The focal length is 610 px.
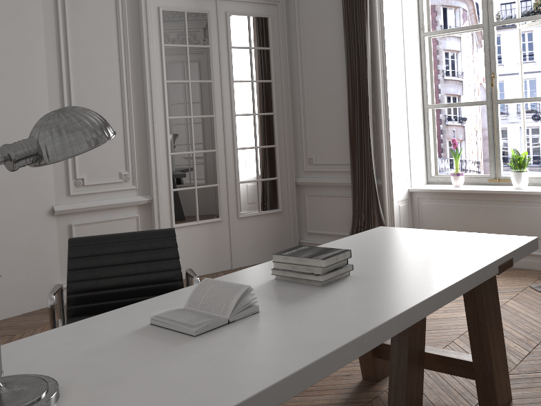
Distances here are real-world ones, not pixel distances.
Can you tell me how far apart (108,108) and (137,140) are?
384 millimetres

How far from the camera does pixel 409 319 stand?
2012 mm

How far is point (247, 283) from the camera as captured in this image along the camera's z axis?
2.47 metres

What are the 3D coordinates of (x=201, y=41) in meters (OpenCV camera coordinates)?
(-0.66, -1.53, 5.71)

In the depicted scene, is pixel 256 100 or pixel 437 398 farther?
pixel 256 100

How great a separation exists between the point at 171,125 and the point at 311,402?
3.22 metres

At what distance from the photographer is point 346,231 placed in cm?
615

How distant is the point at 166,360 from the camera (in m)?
1.71

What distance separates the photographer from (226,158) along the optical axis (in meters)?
5.93

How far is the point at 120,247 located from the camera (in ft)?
9.18

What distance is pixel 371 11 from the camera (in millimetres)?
5590

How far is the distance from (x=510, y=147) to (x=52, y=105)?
20.1 feet

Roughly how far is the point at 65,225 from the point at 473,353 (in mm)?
3602

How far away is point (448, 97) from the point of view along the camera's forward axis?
28.5ft

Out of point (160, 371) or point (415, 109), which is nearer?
point (160, 371)

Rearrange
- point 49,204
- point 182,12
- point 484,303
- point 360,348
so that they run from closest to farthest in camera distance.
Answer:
point 360,348 → point 484,303 → point 49,204 → point 182,12

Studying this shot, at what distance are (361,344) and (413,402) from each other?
1293mm

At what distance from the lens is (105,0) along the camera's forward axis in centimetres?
523

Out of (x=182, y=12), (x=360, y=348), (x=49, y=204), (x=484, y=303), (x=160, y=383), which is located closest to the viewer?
(x=160, y=383)

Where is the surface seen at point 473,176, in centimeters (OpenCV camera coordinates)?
(198, -25, 587)

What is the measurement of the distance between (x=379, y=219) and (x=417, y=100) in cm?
130

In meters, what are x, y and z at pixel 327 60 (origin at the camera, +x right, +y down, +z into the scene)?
(0.57, -1.44, 6.02)

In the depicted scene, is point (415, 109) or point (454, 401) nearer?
point (454, 401)
